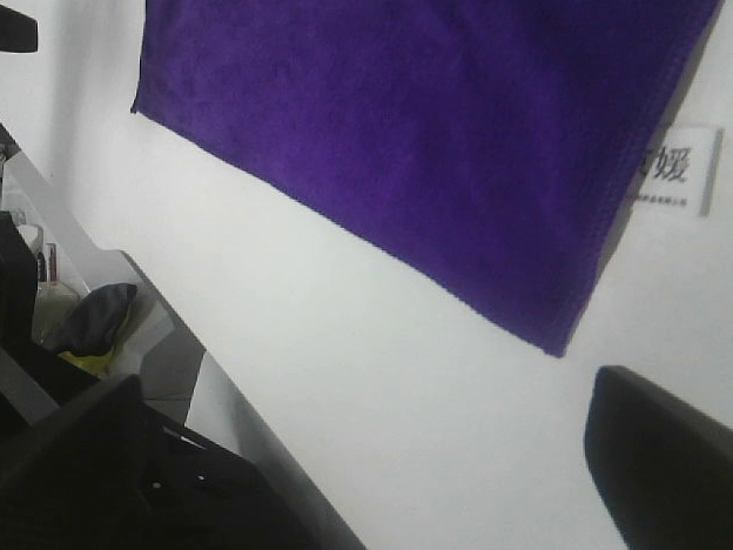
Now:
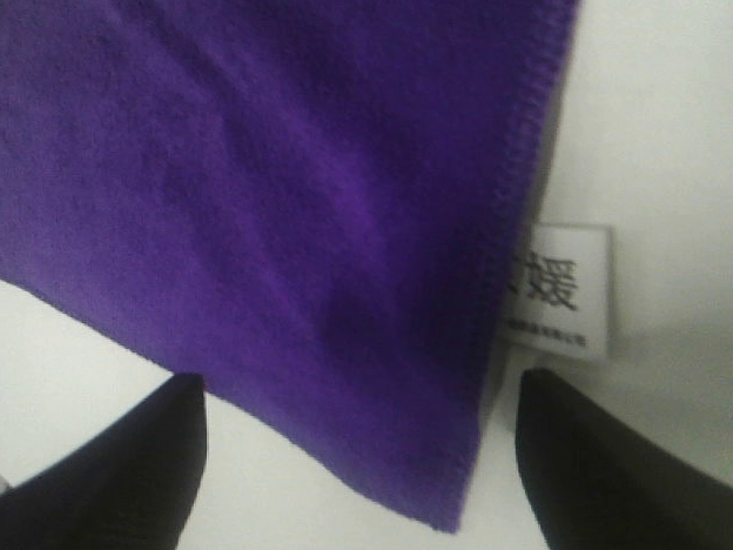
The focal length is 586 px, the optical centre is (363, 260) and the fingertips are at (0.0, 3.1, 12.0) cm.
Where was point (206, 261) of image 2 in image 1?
[418, 156]
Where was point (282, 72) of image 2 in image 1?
[516, 22]
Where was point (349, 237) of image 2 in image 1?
[533, 136]
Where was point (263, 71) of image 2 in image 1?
[502, 21]
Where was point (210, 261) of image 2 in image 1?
[421, 156]
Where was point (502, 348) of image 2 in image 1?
[626, 215]
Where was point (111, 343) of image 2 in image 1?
[325, 221]
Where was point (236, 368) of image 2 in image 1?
[420, 236]
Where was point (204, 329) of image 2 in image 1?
[403, 208]
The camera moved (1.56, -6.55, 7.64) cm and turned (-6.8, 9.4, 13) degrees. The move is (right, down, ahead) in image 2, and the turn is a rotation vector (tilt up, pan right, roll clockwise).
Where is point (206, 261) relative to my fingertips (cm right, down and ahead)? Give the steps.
Match in image 1: (418, 156)
Lens distortion: small
Without the rotation = (418, 156) rotated by (6.8, -9.4, -13) degrees = (289, 84)
Disparity in y = 84 - 261 = -177 px
Pixels from centre = 84 - 260 = -176 px
Depth = (focal length * move down - pixels from centre * move ahead) / disparity = (586 * (-6.55) - (-176) * 7.64) / (-177) = (-3838.3 - (-1344.64)) / (-177) = -2493.66 / (-177) = 14.1 cm
Right of the camera = (x - centre x) * depth / focal length = (206 - 363) * 14.1 / 586 = -3.8 cm
Down from the camera = (y - centre y) * depth / focal length = (261 - 260) * 14.1 / 586 = 0.0 cm
Offset = (right, down, depth) - fingertips = (-3.8, 0.0, 14.1) - (0.0, 3.1, 12.0) = (-3.8, -3.1, 2.1) cm
Between the fingers? no
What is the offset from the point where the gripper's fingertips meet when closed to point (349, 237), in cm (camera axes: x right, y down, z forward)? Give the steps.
Match in image 1: (533, 136)
Lens distortion: small
Without the rotation = (533, 136) rotated by (6.8, -9.4, -13) degrees = (398, 41)
Disparity in y = 41 - 237 = -196 px
Pixels from centre = 41 - 260 = -219 px
Depth = (focal length * move down - pixels from centre * move ahead) / disparity = (586 * (-6.55) - (-219) * 7.64) / (-196) = (-3838.3 - (-1673.16)) / (-196) = -2165.14 / (-196) = 11.0 cm
Right of the camera = (x - centre x) * depth / focal length = (349 - 363) * 11.0 / 586 = -0.3 cm
Down from the camera = (y - centre y) * depth / focal length = (237 - 260) * 11.0 / 586 = -0.4 cm
Offset = (right, down, depth) - fingertips = (-0.3, -0.4, 11.0) - (0.0, 3.1, 12.0) = (-0.3, -3.5, -1.0) cm
Between the fingers? no
